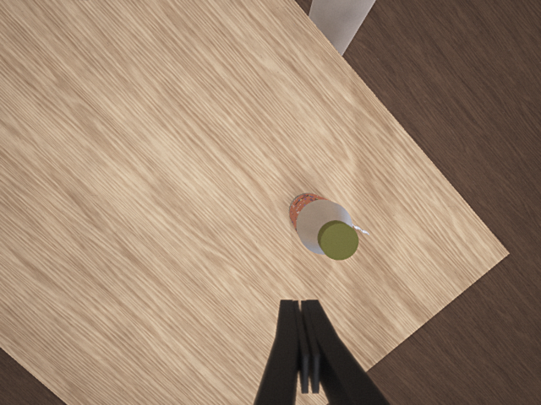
How far back from the lens is the bottle at (331, 234)?
18.7cm.
How far back from the lens is the point at (352, 353)?
37.4cm.
How far back from the lens is the point at (221, 388)?
38.0cm.
How far back from the lens is the point at (198, 8)?
31.7cm.
How far back from the lens is the point at (247, 158)?
33.9cm.
How far back from the lens is the point at (214, 401)?
38.3cm.
